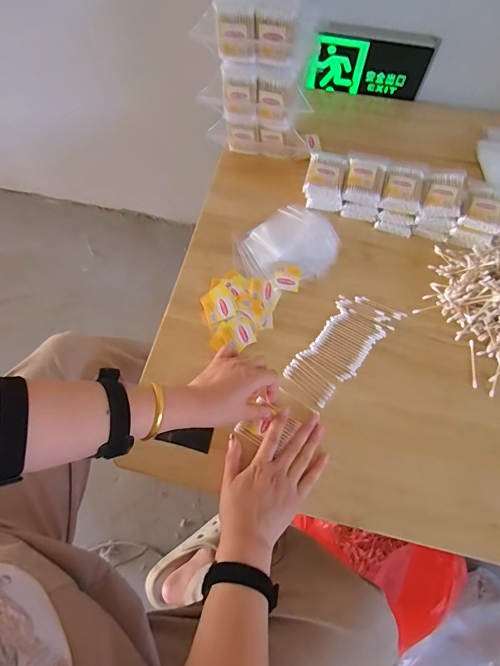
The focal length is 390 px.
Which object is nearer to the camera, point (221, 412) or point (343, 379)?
point (221, 412)

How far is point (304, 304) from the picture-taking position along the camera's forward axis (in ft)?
1.952

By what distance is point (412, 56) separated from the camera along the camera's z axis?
0.681 meters

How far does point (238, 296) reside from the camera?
600mm

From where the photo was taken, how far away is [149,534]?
903 mm

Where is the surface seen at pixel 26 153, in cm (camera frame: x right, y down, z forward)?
(-89.5, -71.7, 155.3)

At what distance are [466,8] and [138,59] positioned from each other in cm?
115.4

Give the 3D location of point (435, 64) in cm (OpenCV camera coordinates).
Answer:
(33.1, -48.0, 69.4)

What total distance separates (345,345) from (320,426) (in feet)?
0.409

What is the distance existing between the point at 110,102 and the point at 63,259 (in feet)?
2.230

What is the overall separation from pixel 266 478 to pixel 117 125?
1.601 metres

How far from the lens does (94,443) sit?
0.360m

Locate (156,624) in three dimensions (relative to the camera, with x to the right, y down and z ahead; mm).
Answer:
(-110, 343, 456)

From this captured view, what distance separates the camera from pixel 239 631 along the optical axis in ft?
1.066

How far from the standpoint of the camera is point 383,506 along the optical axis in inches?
18.68

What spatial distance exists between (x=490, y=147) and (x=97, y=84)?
1.371 meters

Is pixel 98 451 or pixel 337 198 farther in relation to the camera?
pixel 337 198

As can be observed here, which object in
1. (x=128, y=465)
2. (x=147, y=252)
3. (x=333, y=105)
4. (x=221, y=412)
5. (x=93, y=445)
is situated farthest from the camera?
(x=147, y=252)

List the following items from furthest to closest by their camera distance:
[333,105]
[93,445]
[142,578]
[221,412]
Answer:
[142,578], [333,105], [221,412], [93,445]

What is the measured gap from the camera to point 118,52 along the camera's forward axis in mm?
1340

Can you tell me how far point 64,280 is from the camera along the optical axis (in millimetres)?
1210

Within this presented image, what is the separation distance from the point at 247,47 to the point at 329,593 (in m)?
0.731

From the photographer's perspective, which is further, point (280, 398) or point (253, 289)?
point (253, 289)
